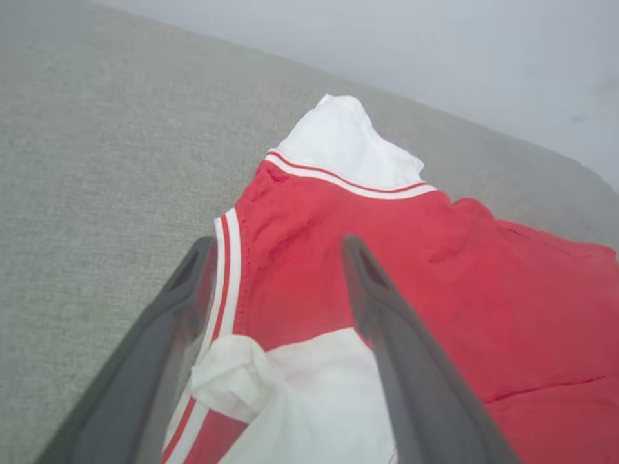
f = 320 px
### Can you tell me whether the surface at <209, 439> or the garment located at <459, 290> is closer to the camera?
the surface at <209, 439>

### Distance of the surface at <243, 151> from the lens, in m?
0.263 m

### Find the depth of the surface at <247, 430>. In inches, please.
6.0 in

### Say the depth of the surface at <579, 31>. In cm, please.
56.7 cm

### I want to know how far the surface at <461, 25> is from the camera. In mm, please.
545 mm

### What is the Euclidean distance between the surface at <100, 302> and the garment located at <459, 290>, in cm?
25.5 cm

